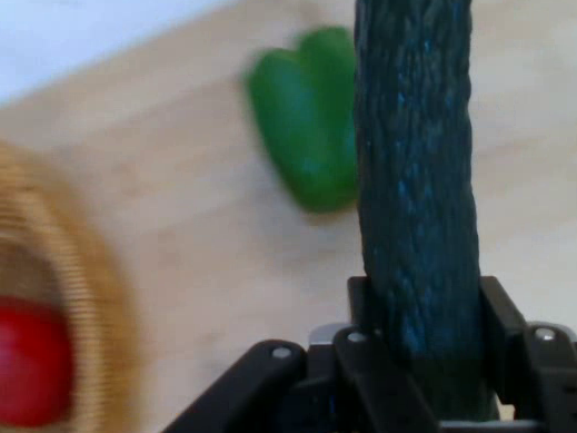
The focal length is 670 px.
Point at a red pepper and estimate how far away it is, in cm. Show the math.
Position in the image: (0, 360)
Edges: (8, 296), (8, 425)
Apparent size = 425 − 296 = 129 px
Physical size ≈ 6.9 cm
Depth = focal length × physical size ÷ apparent size = 670 × 6.9 ÷ 129 = 35.8 cm
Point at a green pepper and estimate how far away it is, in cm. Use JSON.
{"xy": [306, 133], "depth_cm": 30.3}
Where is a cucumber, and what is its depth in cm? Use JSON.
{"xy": [417, 155], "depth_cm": 14.8}
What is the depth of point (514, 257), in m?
0.35
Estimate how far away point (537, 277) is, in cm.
34.3
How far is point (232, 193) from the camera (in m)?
0.40
